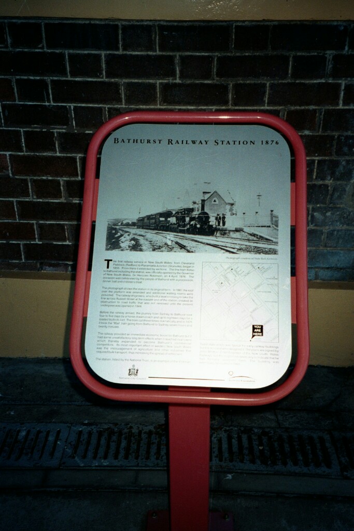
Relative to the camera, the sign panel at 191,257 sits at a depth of 3.8 feet.
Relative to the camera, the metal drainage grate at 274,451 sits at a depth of 5.3 feet.
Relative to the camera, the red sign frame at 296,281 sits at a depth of 3.7 feet.
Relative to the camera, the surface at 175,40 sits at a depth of 5.3 feet.
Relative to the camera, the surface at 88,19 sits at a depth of 5.3 feet.
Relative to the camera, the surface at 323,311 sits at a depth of 6.4 feet.
